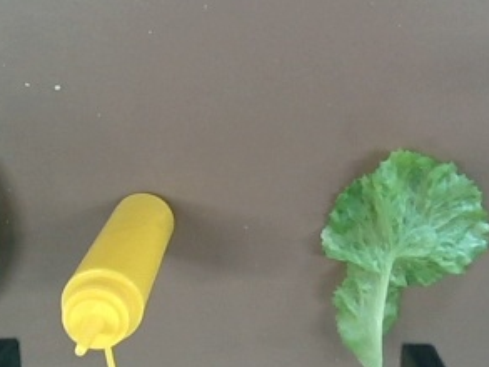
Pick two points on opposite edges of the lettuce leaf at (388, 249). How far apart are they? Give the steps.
Physical span ≈ 14.1 cm
Opposite edges: (337, 311), (456, 169)
Apparent span = √((456 - 337)² + (311 - 169)²) = 185 px
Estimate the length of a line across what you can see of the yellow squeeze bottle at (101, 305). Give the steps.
Physical span ≈ 4.4 cm
Opposite edges: (63, 299), (142, 312)
Apparent span = √((142 - 63)² + (312 - 299)²) = 80 px
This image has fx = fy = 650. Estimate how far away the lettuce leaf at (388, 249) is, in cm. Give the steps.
Distance = focal length × physical span / apparent span = 650 × 14.1 / 185 = 49.5 cm
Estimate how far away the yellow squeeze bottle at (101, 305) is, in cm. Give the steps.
Distance = focal length × physical span / apparent span = 650 × 4.4 / 80 = 35.8 cm
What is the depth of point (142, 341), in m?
0.529
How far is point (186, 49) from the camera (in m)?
0.467
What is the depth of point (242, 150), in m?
0.486
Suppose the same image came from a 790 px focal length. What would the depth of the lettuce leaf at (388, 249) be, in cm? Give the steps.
Distance = focal length × physical span / apparent span = 790 × 14.1 / 185 = 60.2 cm
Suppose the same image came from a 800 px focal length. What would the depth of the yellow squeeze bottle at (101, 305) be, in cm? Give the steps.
Distance = focal length × physical span / apparent span = 800 × 4.4 / 80 = 44.0 cm
